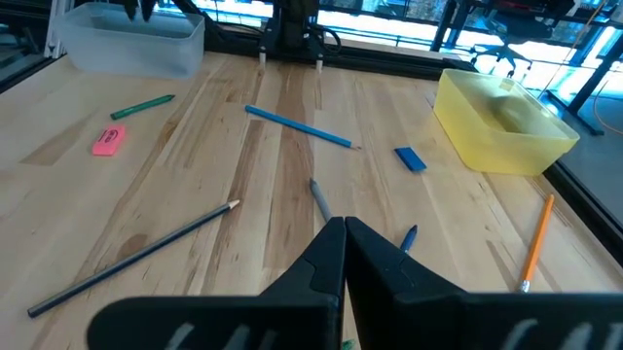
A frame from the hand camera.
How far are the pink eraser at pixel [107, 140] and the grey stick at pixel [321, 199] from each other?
approx. 0.256 metres
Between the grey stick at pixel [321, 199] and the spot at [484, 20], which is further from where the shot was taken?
the spot at [484, 20]
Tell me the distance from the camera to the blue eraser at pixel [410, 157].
approx. 0.412 metres
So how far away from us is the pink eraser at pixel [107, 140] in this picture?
approx. 0.361 metres
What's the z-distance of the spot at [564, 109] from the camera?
approx. 2.851 metres
